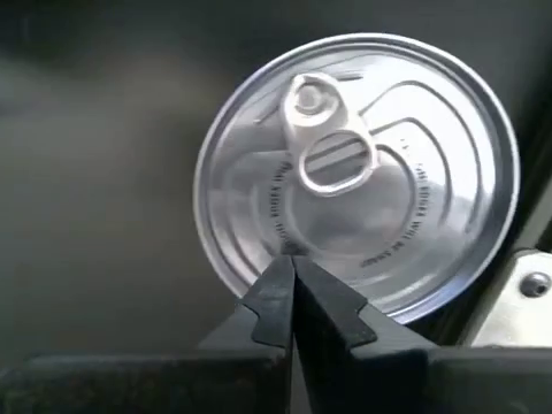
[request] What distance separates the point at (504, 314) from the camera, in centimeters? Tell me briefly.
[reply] The estimated depth of the point at (504, 314) from the camera is 13.2cm.
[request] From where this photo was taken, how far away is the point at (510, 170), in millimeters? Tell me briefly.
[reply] In this image, the depth of the point at (510, 170) is roughly 119mm.
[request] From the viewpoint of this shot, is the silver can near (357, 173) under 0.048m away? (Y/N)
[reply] N
